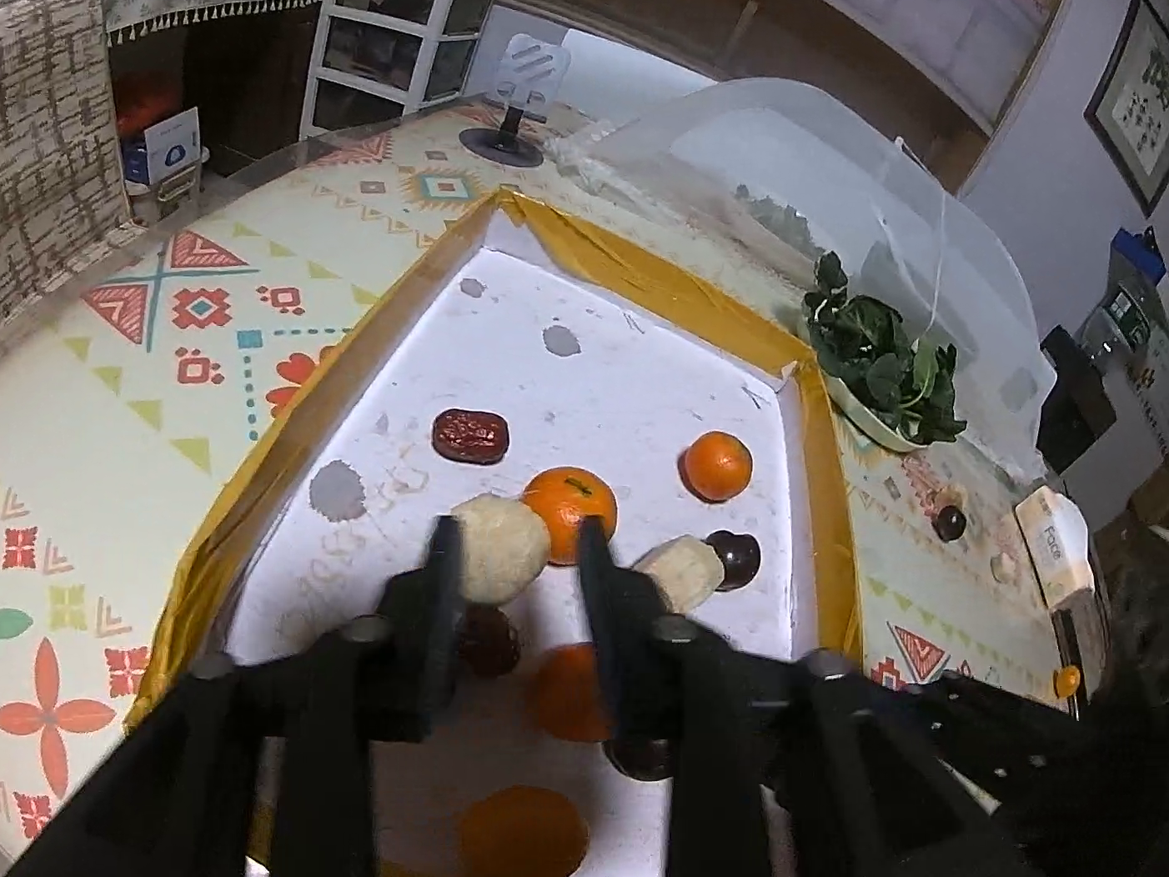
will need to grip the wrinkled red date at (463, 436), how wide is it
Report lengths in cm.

2.0 centimetres

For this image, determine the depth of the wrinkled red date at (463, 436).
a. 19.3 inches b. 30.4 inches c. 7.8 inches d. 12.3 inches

c. 7.8 inches

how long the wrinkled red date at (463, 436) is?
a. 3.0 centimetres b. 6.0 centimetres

a. 3.0 centimetres

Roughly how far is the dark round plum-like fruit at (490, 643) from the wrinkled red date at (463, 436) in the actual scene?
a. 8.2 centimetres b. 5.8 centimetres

a. 8.2 centimetres

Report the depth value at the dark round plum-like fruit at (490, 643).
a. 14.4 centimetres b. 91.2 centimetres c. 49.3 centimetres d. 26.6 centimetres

a. 14.4 centimetres

